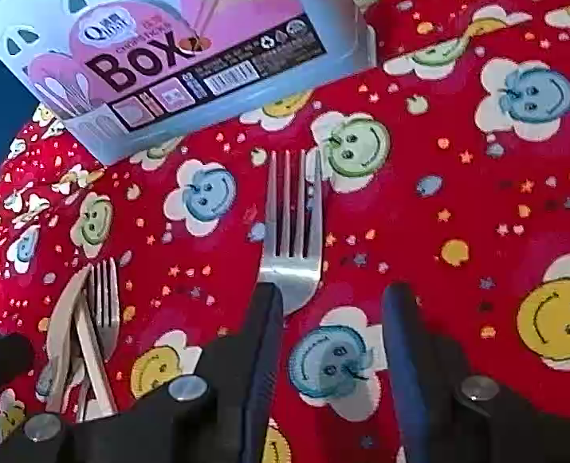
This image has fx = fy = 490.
is the spot at pixel (280, 174) nearer to camera compared to the spot at pixel (527, 335)
Answer: nope
is the spot at pixel (340, 201) nearer to camera compared to the spot at pixel (84, 327)
Answer: yep
is the spot at pixel (552, 106) nearer to camera compared to the spot at pixel (228, 255)
Answer: yep
Roughly how far is the spot at pixel (552, 106) from the spot at pixel (280, 174) in the actual scene? Answer in a sentence.
Answer: The segment joining the spot at pixel (552, 106) and the spot at pixel (280, 174) has a length of 11 centimeters.
How far off is the spot at pixel (35, 205) from whoever took this picture? Answer in a sentence.
Answer: Relative to the camera, the spot at pixel (35, 205) sits at a depth of 35 centimeters.
